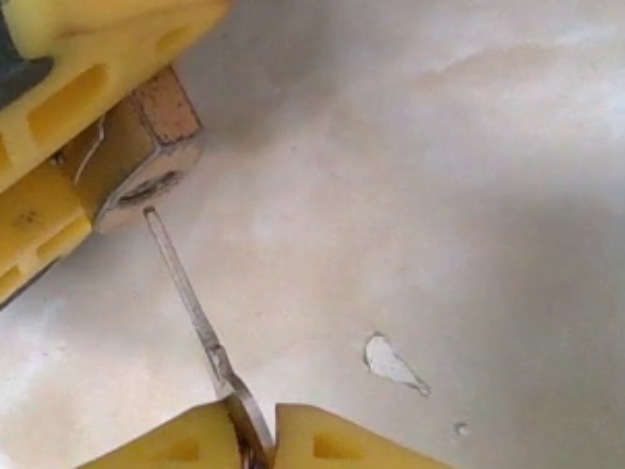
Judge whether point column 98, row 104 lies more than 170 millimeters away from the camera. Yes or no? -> no
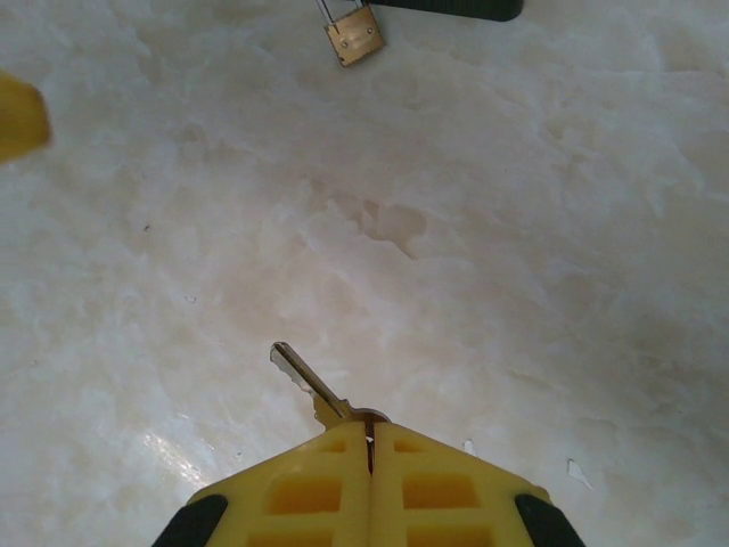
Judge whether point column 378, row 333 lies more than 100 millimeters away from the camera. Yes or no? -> yes
